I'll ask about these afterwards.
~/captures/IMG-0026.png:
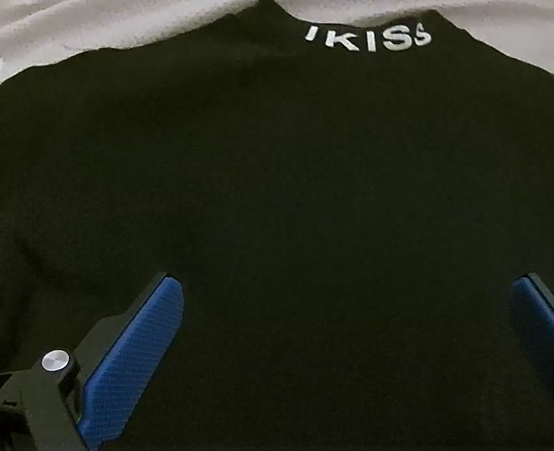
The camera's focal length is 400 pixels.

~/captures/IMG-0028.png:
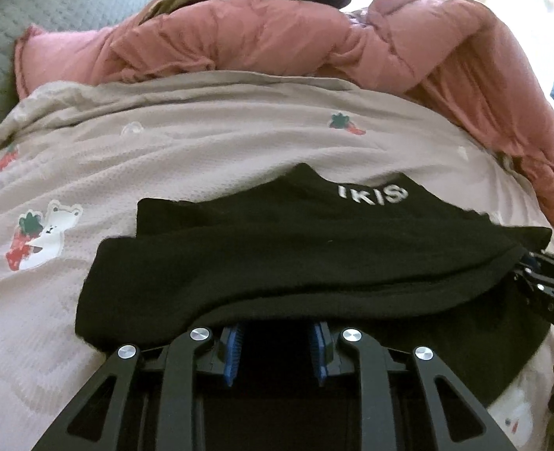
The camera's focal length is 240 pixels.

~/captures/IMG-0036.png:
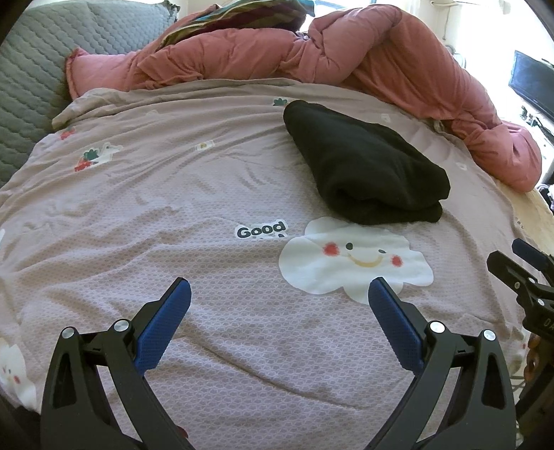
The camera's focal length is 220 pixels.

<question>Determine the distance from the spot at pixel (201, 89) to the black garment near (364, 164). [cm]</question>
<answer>Roughly 49 cm</answer>
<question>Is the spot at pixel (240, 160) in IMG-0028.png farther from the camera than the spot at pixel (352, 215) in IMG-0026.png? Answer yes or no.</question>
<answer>Yes</answer>
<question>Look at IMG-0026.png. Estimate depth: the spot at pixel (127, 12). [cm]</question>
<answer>Roughly 26 cm</answer>
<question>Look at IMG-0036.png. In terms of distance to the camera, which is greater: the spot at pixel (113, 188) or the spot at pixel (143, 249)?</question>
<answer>The spot at pixel (113, 188)</answer>
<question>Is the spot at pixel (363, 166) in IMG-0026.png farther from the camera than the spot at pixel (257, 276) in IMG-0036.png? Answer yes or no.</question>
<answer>Yes</answer>
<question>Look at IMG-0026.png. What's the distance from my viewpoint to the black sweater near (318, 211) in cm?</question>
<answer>Roughly 19 cm</answer>
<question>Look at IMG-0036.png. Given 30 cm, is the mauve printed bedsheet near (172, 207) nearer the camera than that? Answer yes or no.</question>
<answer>Yes</answer>
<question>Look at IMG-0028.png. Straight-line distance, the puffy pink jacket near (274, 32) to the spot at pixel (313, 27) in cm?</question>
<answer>Roughly 7 cm</answer>
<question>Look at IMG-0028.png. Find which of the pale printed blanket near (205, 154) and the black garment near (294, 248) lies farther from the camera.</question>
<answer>The pale printed blanket</answer>
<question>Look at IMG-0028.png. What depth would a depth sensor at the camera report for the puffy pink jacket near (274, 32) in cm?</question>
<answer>Roughly 32 cm</answer>
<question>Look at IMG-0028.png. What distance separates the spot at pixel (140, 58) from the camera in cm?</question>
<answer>Roughly 28 cm</answer>
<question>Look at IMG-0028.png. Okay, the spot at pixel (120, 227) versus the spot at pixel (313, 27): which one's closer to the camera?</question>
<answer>The spot at pixel (120, 227)</answer>
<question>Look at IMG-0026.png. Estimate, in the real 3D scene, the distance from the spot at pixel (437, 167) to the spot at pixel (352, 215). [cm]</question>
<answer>Roughly 6 cm</answer>
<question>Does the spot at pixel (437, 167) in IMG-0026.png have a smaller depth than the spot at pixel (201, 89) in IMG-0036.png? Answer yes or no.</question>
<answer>Yes</answer>
